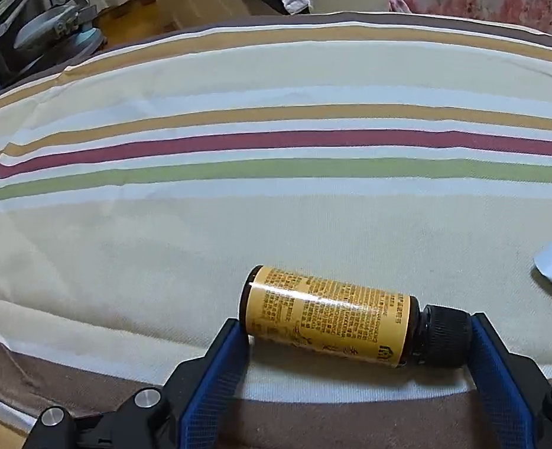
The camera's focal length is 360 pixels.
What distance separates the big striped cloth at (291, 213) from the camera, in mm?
Its depth is about 149mm.
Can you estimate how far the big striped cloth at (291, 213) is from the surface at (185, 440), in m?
They're about 0.099m apart.
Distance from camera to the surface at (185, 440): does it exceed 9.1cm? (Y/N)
N
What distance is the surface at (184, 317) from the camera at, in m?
It's roughly 0.131m from the lens.
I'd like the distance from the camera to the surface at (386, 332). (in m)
That's 0.098m.
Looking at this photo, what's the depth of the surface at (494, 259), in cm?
Roughly 12.2cm.
